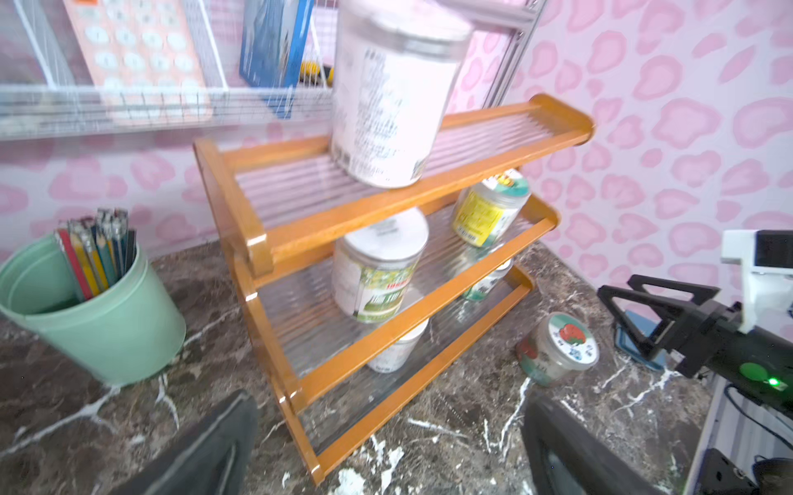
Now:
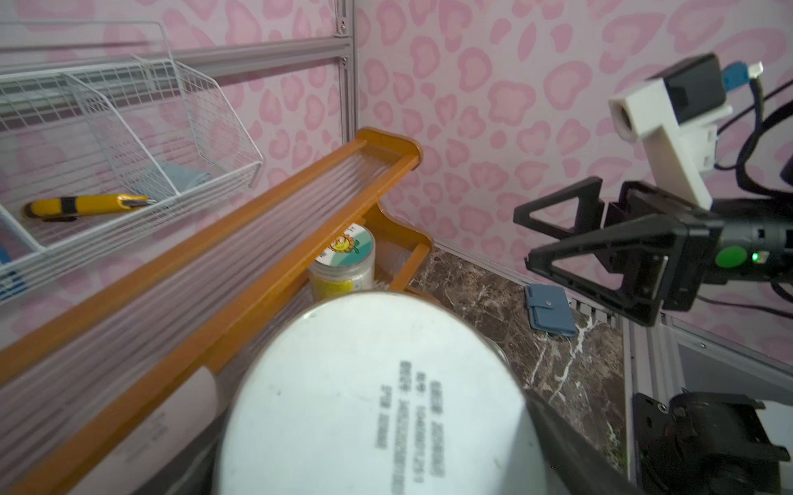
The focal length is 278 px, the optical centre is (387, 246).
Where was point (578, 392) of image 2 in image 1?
[648, 418]
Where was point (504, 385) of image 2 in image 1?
moved
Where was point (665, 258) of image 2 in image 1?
moved
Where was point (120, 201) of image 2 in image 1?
hidden
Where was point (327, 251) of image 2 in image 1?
[493, 180]
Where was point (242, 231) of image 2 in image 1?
[454, 131]
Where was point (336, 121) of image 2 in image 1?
[486, 90]
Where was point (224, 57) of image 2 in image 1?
out of view
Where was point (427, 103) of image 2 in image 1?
[586, 99]
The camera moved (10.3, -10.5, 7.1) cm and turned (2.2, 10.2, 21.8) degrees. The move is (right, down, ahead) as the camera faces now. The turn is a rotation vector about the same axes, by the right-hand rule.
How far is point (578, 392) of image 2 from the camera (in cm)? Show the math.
Match in image 1: (648, 418)
Lens distortion: small, but non-square pixels can throw off triangulation
Depth by eye ≈ 45.9 cm
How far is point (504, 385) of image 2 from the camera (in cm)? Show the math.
Match in image 1: it moved, so can't triangulate
Depth by eye ≈ 7.9 cm
